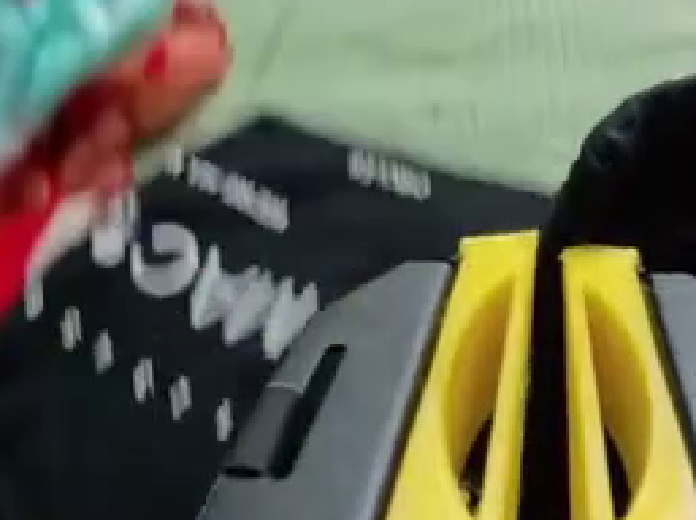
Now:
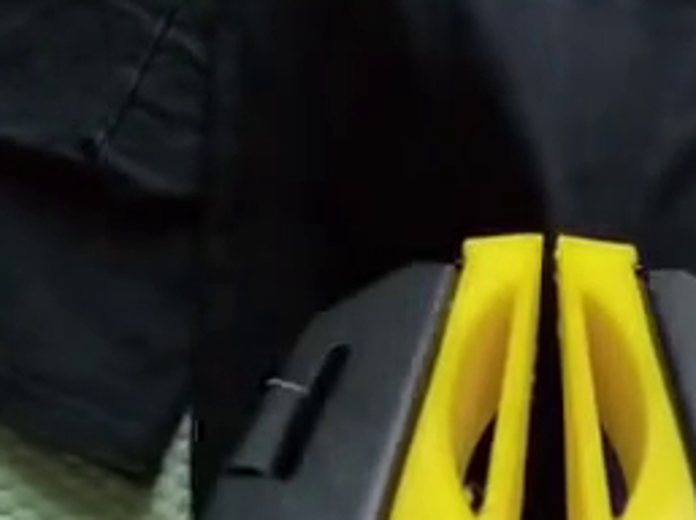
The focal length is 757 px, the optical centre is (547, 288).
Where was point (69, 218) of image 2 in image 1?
out of view
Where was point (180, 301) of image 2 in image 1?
out of view
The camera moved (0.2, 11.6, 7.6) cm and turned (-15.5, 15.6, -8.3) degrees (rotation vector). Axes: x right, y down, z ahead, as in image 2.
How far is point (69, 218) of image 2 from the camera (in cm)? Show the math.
Match in image 1: out of view, so can't triangulate
Depth ≈ 20.6 cm
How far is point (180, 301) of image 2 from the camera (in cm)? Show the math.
Match in image 1: out of view, so can't triangulate
Depth ≈ 21.6 cm
